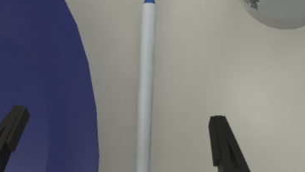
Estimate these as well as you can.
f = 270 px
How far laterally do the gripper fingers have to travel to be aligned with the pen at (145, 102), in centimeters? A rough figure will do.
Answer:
About 1 centimeter to the right.
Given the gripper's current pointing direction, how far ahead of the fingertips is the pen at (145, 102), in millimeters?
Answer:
17 millimeters forward.
